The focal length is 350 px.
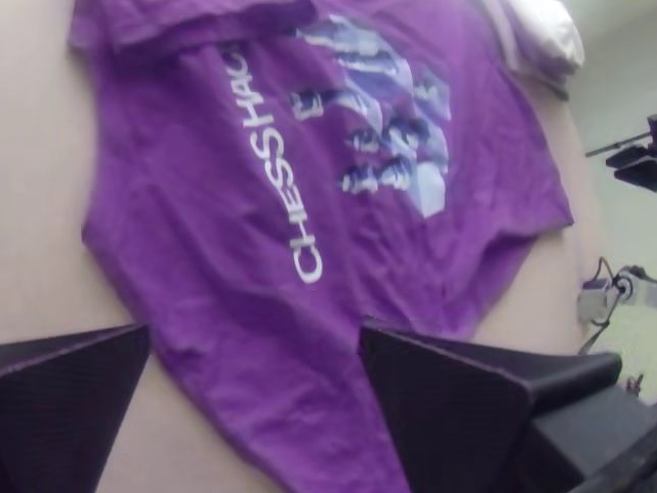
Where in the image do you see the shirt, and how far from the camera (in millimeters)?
(196, 207), 228 millimeters

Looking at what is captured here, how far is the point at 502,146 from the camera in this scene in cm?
44.7

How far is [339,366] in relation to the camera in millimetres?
257

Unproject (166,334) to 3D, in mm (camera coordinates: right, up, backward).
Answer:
(-103, -58, -207)

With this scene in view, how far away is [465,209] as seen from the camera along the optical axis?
0.367 metres

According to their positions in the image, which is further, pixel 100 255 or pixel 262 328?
pixel 262 328

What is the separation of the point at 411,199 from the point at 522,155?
11.34 inches

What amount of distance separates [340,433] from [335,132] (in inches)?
9.76

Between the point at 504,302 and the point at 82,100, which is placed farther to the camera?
the point at 504,302

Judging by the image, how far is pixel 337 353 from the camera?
257 mm

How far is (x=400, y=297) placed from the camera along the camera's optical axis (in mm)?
303

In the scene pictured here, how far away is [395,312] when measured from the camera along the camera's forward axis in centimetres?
29.5

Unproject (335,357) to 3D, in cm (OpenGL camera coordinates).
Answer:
(0.7, -8.2, -25.6)

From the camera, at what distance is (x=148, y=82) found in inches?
8.64

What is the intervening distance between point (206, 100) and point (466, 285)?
0.292 m

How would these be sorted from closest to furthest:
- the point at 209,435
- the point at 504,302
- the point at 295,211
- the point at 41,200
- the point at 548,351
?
1. the point at 41,200
2. the point at 209,435
3. the point at 295,211
4. the point at 504,302
5. the point at 548,351

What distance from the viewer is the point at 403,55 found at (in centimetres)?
36.9

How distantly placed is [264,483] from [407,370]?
215 millimetres
